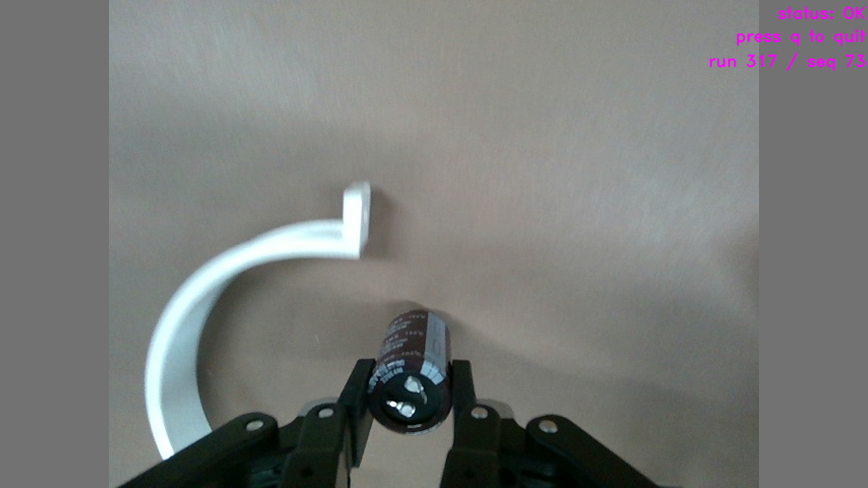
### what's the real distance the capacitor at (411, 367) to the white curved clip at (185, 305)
It comes to 10.0 cm.

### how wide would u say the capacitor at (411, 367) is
2.6 cm wide.

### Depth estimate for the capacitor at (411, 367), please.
Estimated at 12.8 cm.

